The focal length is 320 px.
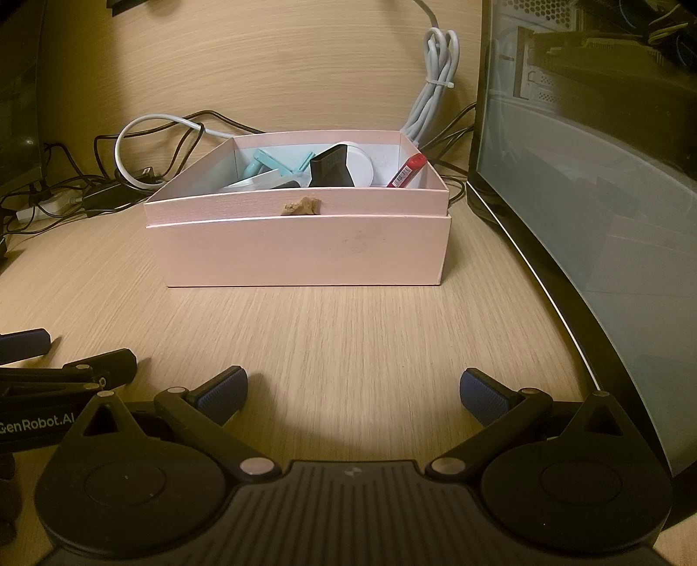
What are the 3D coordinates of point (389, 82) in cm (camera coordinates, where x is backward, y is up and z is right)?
(-33.6, 25.8, 4.5)

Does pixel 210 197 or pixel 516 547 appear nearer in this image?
pixel 516 547

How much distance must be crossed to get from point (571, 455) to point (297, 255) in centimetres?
17.9

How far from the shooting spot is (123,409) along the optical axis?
6.5 centimetres

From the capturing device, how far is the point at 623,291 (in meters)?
0.112

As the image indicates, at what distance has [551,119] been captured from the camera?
165mm

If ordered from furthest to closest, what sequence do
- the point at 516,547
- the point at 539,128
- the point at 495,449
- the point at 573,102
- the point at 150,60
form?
the point at 150,60
the point at 539,128
the point at 573,102
the point at 495,449
the point at 516,547

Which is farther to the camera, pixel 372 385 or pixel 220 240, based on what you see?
pixel 220 240

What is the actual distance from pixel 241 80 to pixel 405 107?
0.213 meters

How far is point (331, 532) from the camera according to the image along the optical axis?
0.134ft

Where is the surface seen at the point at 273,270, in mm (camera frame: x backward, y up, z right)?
(-207, 16, -51)

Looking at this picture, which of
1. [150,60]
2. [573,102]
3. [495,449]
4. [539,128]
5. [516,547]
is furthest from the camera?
[150,60]

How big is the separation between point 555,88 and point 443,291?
0.540ft

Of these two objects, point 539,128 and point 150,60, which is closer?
point 539,128

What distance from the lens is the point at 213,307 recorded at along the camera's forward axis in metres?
0.201

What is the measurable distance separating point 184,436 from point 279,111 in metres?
0.403

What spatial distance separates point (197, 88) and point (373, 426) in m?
0.446

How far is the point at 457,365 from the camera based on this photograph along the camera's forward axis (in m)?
0.165

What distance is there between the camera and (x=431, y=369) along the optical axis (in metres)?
0.164

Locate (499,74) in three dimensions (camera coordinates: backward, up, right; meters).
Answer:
(-0.234, 0.209, 0.139)

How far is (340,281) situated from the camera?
21.4cm

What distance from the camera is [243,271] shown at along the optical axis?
20.8cm

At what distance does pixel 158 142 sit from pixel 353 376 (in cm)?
44.8
